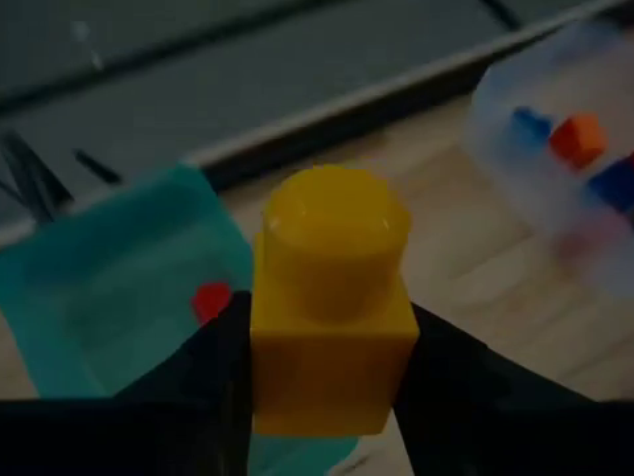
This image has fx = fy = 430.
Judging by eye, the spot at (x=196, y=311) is twenty-six centimetres from the camera.
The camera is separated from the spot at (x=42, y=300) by twenty-six centimetres.
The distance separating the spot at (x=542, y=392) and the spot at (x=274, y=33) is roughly one hundred sixty-four centimetres.
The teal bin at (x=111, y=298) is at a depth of twenty-eight centimetres.
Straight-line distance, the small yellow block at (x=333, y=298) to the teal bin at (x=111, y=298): twenty-five centimetres.
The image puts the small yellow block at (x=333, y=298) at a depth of seven centimetres.
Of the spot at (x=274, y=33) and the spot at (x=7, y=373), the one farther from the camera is the spot at (x=274, y=33).
